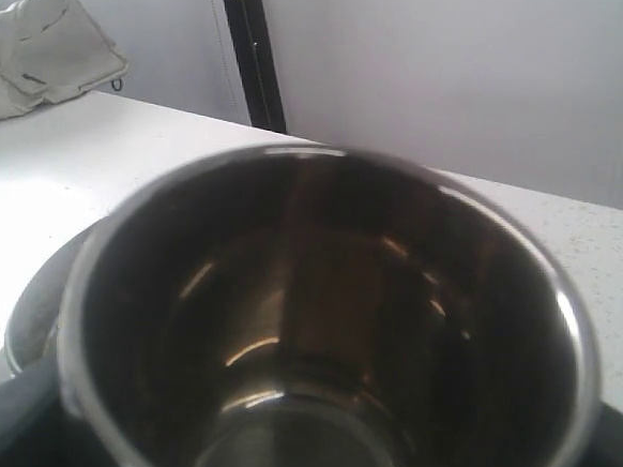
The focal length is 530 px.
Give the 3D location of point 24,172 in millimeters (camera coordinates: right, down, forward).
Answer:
(-401, -85, 735)

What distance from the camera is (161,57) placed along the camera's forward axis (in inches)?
50.48

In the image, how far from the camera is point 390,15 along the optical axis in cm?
94.6

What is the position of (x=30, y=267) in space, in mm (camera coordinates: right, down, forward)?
(-276, 33, 521)

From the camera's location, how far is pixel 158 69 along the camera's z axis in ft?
4.305

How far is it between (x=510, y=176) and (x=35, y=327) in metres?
0.841

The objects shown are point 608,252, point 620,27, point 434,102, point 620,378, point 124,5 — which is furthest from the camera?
point 124,5

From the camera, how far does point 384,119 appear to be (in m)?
1.087

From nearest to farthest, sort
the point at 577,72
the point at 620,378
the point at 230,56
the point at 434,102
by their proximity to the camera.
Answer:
1. the point at 620,378
2. the point at 577,72
3. the point at 434,102
4. the point at 230,56

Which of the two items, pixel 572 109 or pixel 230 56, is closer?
pixel 572 109

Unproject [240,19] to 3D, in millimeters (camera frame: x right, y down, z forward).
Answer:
(-150, -449, 1096)

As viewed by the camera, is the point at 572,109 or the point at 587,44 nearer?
the point at 587,44

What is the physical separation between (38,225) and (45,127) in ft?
1.227

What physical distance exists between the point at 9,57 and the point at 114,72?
189 mm

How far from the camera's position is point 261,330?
12.9cm

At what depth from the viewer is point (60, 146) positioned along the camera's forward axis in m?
0.802

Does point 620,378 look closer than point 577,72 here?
Yes

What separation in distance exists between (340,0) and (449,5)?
0.717 ft

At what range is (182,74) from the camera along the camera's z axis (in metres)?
1.275

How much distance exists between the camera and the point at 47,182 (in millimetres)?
692

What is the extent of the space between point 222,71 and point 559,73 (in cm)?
70.8

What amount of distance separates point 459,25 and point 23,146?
736 mm

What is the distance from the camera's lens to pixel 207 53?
1192mm
